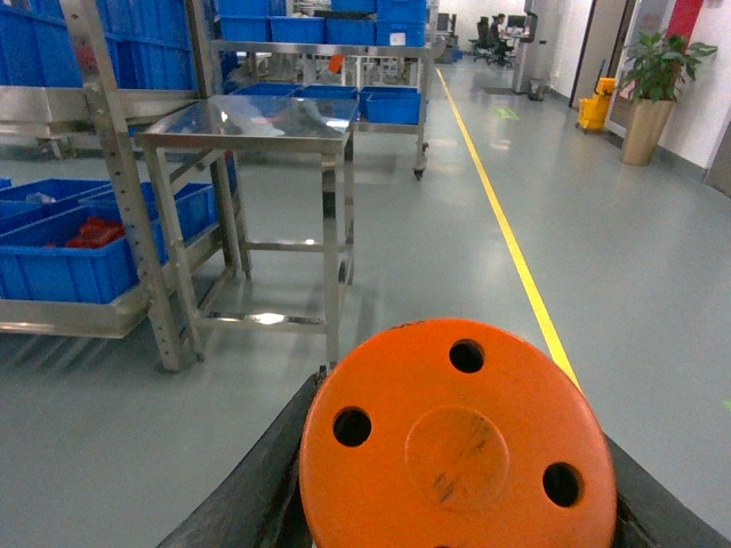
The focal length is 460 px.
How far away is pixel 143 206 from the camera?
1.25m

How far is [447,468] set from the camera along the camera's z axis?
65 mm

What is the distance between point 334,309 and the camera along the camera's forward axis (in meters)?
1.45

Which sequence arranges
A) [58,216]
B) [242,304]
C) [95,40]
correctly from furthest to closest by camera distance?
1. [242,304]
2. [58,216]
3. [95,40]

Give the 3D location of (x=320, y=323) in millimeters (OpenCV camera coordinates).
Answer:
(-174, 127, 1500)

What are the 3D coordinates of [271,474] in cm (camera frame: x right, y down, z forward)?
(-1.5, 2.8, 6.7)

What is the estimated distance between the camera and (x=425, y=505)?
2.52 inches

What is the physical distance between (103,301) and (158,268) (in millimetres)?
172

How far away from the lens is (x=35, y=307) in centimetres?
124.6

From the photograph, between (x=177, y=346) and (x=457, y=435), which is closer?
(x=457, y=435)

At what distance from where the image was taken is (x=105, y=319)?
1.26 m

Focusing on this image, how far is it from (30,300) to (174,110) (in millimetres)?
700

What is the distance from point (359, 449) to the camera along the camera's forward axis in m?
0.07

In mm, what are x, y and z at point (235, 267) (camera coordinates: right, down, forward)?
(-621, -78, 2066)

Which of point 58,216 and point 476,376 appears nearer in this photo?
point 476,376

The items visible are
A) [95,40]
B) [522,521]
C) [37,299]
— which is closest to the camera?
[522,521]

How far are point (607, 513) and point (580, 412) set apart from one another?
1.4 centimetres

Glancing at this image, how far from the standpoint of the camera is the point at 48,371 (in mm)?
1547

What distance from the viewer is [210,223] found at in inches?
80.24

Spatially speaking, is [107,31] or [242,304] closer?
[107,31]

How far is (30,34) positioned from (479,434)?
1350 millimetres

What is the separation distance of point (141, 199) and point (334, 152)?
1.789 feet

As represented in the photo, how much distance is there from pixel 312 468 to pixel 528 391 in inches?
1.32
